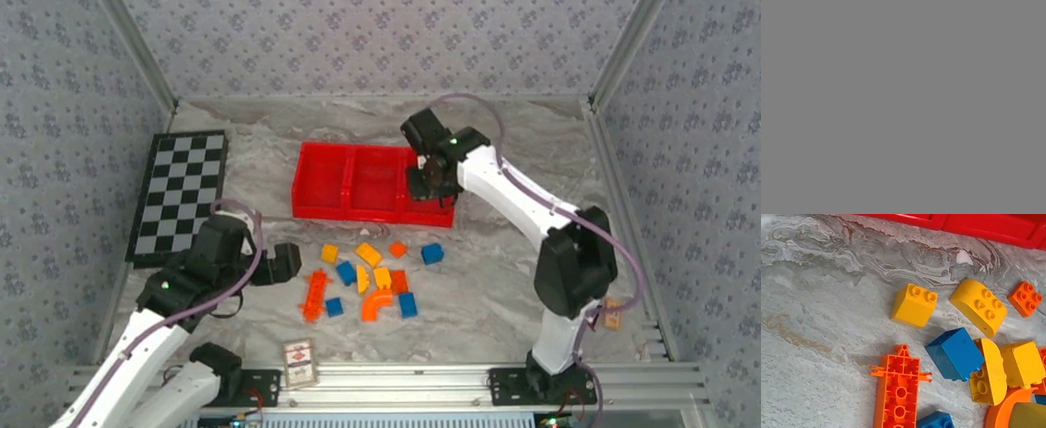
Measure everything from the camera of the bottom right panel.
1. State whether the loose bricks at 952,352 appears left or right of the gripper.
Right.
2. With 60 millimetres more along my pointing direction, would I still be short of the loose bricks at 952,352?
Yes.
